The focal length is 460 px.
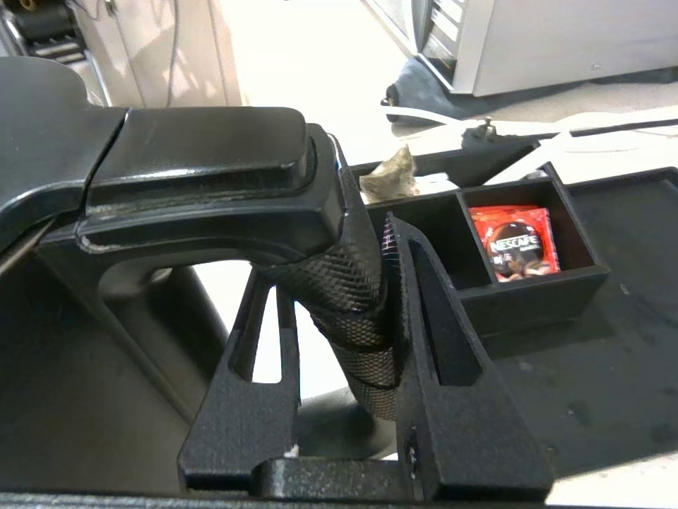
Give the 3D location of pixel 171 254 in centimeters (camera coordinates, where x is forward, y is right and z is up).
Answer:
(9.0, -3.4, 0.0)

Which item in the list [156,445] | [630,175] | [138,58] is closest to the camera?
[156,445]

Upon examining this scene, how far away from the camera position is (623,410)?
0.327 metres

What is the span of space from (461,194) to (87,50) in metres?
1.239

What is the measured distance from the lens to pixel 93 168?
0.085m

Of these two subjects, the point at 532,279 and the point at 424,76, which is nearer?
the point at 532,279

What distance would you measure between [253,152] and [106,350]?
2.27 inches

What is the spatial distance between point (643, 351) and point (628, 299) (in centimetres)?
4.8

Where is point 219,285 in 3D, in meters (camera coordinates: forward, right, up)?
(0.406, -0.109, -0.028)

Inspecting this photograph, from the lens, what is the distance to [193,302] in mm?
123

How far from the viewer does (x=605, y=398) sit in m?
0.333

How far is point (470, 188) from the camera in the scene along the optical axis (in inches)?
14.51

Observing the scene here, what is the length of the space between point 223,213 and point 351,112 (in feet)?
1.811

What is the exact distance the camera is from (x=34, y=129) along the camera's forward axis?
0.094 metres

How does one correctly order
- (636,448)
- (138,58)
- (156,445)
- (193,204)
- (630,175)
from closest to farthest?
(193,204)
(156,445)
(636,448)
(630,175)
(138,58)

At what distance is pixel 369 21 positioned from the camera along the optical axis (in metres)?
0.800

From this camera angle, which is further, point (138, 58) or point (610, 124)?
point (138, 58)

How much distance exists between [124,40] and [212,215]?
1572 millimetres

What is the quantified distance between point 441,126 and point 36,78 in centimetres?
49.6

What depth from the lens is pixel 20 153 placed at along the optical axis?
0.088m

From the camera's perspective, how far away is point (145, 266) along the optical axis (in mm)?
92

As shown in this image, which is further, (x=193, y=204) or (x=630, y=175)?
(x=630, y=175)

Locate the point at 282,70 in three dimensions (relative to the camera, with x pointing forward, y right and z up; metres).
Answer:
(0.722, -0.092, 0.295)
